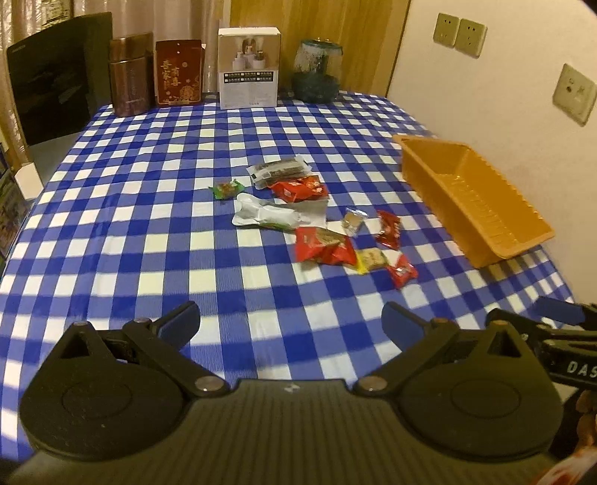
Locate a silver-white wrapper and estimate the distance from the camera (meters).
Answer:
(269,213), 0.325 meters

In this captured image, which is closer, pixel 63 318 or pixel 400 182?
pixel 63 318

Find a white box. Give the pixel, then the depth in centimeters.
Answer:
[249, 67], 51.7 centimeters

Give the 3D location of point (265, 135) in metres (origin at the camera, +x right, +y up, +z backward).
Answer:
(-0.047, 0.187, -0.498)

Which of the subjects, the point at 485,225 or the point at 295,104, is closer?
the point at 485,225

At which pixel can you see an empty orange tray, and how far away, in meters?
[481, 197], 0.438 meters

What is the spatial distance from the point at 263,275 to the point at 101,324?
0.173 meters

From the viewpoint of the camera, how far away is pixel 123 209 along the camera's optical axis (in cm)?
32.1

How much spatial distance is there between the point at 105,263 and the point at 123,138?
31.6 centimetres

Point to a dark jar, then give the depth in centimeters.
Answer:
[316,71], 58.2 centimeters

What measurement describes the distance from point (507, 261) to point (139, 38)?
813 millimetres

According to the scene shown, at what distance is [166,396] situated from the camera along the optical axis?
0.052 meters

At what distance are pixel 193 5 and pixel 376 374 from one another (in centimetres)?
159.0

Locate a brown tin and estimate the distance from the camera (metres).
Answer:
[131, 75], 0.461 metres

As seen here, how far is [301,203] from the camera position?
322 millimetres

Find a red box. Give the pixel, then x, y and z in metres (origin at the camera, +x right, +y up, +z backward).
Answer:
[180,72], at (-0.246, 0.362, -0.509)

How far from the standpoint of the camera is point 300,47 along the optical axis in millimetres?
563

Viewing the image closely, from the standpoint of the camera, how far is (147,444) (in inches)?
1.44

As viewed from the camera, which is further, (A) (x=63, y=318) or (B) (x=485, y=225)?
(B) (x=485, y=225)

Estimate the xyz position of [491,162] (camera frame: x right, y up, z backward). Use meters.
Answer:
(0.434, 0.159, -0.474)

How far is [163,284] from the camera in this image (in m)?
0.256

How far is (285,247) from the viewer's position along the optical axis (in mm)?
314

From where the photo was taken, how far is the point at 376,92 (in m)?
0.775
